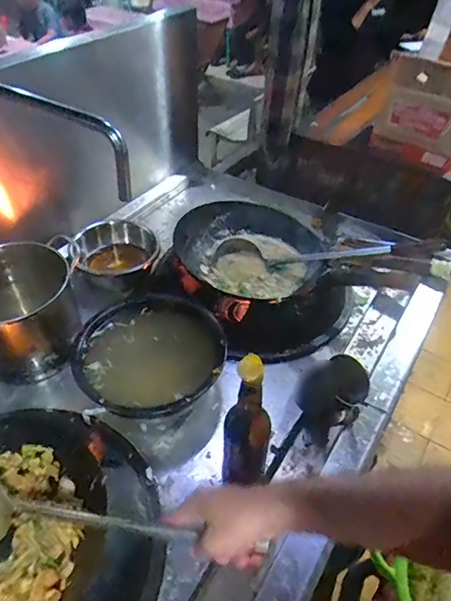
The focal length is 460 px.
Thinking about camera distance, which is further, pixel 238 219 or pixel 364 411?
pixel 238 219

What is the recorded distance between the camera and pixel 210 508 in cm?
47.7

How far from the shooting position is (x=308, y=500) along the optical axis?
1.476 ft

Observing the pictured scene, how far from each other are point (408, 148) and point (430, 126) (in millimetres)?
76

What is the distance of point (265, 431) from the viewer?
2.281 ft

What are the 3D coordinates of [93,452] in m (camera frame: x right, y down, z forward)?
(-0.196, 0.226, 0.683)

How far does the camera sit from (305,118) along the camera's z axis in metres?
1.451

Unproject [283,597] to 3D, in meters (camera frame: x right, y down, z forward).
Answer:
(0.078, 0.396, 0.613)

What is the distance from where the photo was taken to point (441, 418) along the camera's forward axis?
1.631 metres

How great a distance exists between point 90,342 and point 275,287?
413 mm

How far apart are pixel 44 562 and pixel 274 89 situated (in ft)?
4.186

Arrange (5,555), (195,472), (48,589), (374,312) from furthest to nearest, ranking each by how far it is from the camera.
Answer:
(374,312) → (195,472) → (5,555) → (48,589)

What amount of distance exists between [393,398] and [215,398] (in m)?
0.330

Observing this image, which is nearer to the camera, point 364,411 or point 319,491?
point 319,491

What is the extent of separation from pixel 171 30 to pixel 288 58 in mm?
326

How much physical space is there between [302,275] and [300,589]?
2.025 feet

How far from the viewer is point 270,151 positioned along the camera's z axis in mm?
1597

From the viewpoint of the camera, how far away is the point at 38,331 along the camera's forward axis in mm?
854

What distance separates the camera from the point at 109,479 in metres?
0.668

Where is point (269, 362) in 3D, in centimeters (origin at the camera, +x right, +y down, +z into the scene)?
(9.1, 12.9, 95.9)

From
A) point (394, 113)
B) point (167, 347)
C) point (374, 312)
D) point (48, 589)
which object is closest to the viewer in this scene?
point (48, 589)

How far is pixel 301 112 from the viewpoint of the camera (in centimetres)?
144.7
